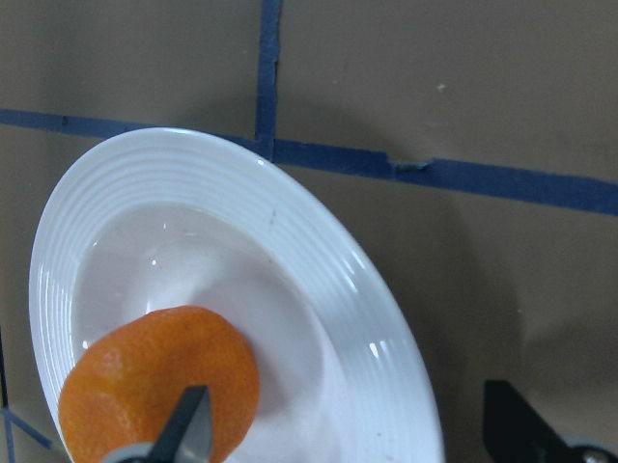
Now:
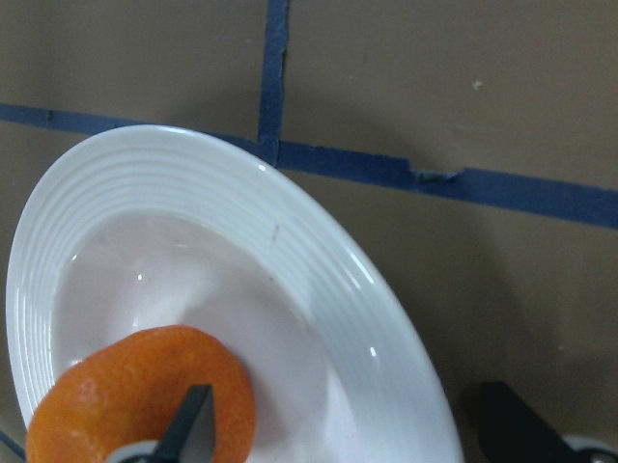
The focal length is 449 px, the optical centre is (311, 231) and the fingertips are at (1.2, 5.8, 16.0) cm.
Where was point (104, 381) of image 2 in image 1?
[127, 350]
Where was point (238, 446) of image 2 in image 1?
[244, 408]
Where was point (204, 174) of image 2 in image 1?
[209, 169]
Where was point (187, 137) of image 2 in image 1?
[193, 137]
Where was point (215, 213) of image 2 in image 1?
[220, 203]
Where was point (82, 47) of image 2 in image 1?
[93, 58]
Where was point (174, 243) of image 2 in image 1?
[183, 232]
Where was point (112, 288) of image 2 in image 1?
[127, 275]
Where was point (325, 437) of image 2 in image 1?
[321, 401]
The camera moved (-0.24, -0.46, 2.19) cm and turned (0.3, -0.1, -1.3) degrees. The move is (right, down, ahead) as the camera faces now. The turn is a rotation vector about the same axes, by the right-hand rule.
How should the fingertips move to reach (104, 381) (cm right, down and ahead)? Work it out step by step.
In image 1: (127, 350)
Lens distortion: small
Without the rotation = (127, 350) rotated by (-0.3, 0.1, 1.3) degrees = (125, 348)
Disparity in y = 348 − 381 = -33 px
Pixels from centre = 348 − 231 = 117 px
Depth = (focal length × move down − pixels from centre × move ahead) / disparity = (449 × (-0.46) − 117 × 2.19) / (-33) = (-206.54 − 256.23) / (-33) = -462.77 / (-33) = 14.0 cm
Right of the camera = (x − centre x) × depth / focal length = (104 − 311) × 14.0 / 449 = -6.5 cm
Down from the camera = (y − centre y) × depth / focal length = (381 − 231) × 14.0 / 449 = 4.7 cm
From the fingertips = (right, down, depth) − fingertips = (-6.5, 4.7, 14.0) − (1.2, 5.8, 16.0) = (-7.7, -1.1, -2.0) cm
Would the fingertips close on that exact spot? no
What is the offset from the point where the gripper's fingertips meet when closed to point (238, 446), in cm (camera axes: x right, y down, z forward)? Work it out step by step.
In image 1: (244, 408)
Lens distortion: small
Without the rotation = (244, 408) rotated by (-0.3, 0.1, 1.3) degrees = (241, 409)
Disparity in y = 409 − 446 = -37 px
Pixels from centre = 409 − 231 = 178 px
Depth = (focal length × move down − pixels from centre × move ahead) / disparity = (449 × (-0.46) − 178 × 2.19) / (-37) = (-206.54 − 389.82) / (-37) = -596.36 / (-37) = 16.1 cm
Right of the camera = (x − centre x) × depth / focal length = (238 − 311) × 16.1 / 449 = -2.6 cm
Down from the camera = (y − centre y) × depth / focal length = (446 − 231) × 16.1 / 449 = 7.7 cm
From the fingertips = (right, down, depth) − fingertips = (-2.6, 7.7, 16.1) − (1.2, 5.8, 16.0) = (-3.8, 1.9, 0.1) cm
Would the fingertips close on that exact spot? no
